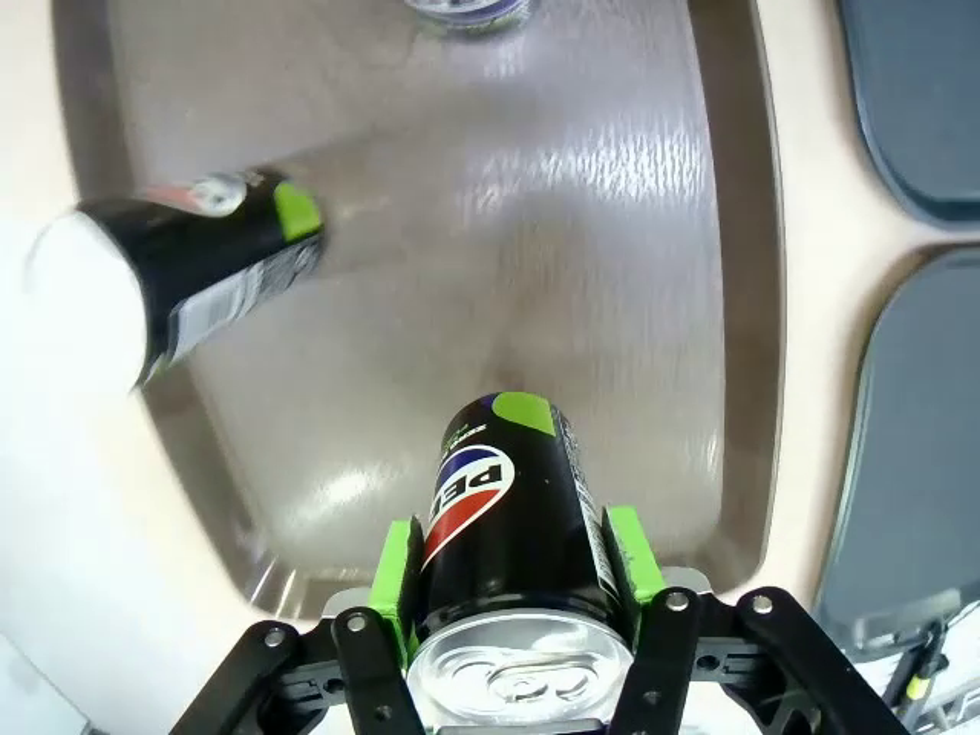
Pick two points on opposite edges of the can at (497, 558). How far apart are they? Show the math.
Real span ≈ 4.0 cm
Endpoints: (423, 561), (605, 556)
Span in pixels = sqrt((605 - 423)^2 + (561 - 556)^2) = 182 px
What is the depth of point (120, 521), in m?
0.305
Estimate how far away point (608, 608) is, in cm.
10.1
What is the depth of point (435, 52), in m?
0.180
